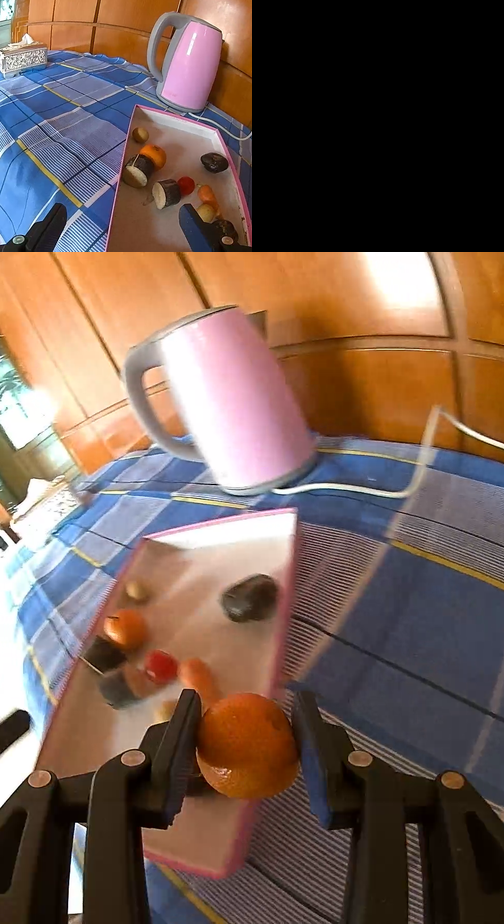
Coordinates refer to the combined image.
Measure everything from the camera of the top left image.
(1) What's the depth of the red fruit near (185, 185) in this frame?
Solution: 20.2cm
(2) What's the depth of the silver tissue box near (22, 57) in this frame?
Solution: 45.4cm
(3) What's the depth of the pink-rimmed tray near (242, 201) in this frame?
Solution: 18.8cm
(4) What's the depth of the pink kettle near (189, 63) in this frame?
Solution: 36.1cm
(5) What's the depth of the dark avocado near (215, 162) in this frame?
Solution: 24.4cm
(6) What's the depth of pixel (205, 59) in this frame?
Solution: 34.9cm
